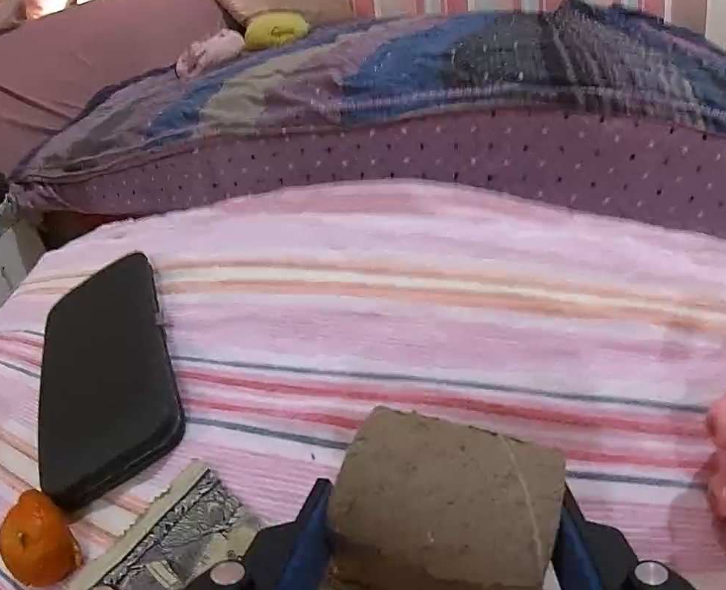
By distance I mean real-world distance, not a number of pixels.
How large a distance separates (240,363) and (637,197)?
59.5cm

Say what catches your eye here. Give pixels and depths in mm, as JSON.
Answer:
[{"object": "cardboard tube", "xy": [447, 510], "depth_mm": 92}]

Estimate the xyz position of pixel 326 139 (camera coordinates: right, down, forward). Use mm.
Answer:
(-62, -244, 689)

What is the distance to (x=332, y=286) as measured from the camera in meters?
0.207

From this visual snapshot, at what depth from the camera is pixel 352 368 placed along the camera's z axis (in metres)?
0.172

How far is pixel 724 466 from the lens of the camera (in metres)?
0.093

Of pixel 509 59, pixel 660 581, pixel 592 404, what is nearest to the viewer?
pixel 660 581

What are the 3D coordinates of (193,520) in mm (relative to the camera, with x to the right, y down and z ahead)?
(-61, 73, 135)

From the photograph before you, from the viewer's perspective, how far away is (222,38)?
1449 mm

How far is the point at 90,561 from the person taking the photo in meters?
0.131

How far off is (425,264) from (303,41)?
1.423 m

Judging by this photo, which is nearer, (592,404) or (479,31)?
(592,404)

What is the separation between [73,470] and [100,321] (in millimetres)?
88

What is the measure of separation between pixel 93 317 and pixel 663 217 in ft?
2.222

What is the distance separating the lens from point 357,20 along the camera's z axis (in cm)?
207.5

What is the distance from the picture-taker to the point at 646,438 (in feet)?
0.410

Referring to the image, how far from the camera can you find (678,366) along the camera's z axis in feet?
0.460

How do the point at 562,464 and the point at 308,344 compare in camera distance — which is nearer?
the point at 562,464
